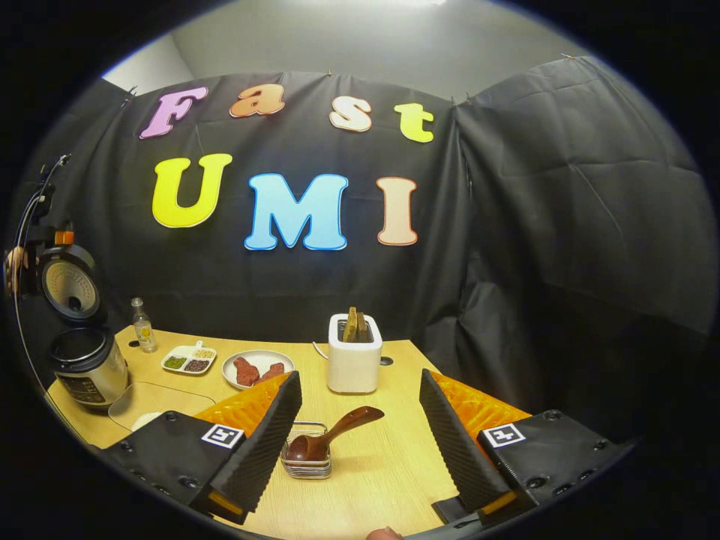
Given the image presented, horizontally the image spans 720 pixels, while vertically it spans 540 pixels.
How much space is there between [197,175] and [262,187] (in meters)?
0.284

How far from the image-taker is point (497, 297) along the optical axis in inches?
29.63

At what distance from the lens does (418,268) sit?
3.095ft

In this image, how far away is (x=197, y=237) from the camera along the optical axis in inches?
27.78

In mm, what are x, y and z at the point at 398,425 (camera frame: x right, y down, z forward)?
(78, 355, 377)

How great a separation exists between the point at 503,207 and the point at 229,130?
111.4cm

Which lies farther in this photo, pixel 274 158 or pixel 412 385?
pixel 274 158

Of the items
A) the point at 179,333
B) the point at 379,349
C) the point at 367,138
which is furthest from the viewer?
the point at 367,138

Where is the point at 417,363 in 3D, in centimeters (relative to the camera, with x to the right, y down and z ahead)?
(17.1, 31.5, 64.5)

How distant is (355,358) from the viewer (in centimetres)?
47.1

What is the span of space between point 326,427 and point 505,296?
721 mm

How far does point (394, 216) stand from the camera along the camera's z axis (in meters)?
0.891

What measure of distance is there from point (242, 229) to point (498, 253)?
923 millimetres

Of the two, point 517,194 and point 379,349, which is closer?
point 379,349

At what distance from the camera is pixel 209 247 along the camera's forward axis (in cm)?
72.8

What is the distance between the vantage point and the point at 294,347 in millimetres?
738

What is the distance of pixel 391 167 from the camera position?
885mm
